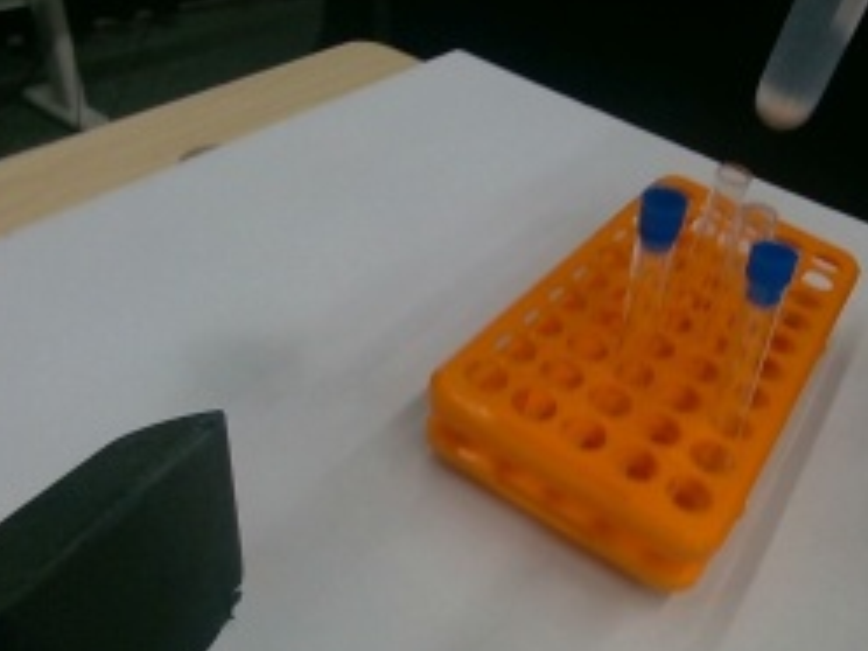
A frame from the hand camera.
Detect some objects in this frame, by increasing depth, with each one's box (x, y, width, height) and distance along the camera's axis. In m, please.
blue-capped test tube: [710, 242, 88, 196]; 0.250 m
blue-capped test tube: [623, 186, 67, 171]; 0.253 m
orange test tube rack: [427, 175, 434, 417]; 0.285 m

